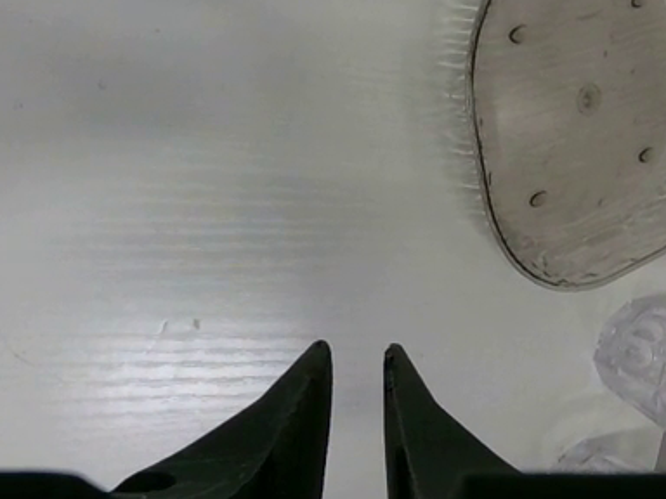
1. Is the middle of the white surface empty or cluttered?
The middle of the white surface is empty.
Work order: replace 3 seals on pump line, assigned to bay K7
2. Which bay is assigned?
Bay K7
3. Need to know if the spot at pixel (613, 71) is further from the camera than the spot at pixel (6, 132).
yes
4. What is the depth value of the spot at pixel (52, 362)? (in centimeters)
around 21.0 centimetres
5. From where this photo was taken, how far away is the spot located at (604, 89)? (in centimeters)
around 27.5 centimetres
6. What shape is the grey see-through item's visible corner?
Rounded
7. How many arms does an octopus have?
Eight arms
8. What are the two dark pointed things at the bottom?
They are the jaws of a gripper.
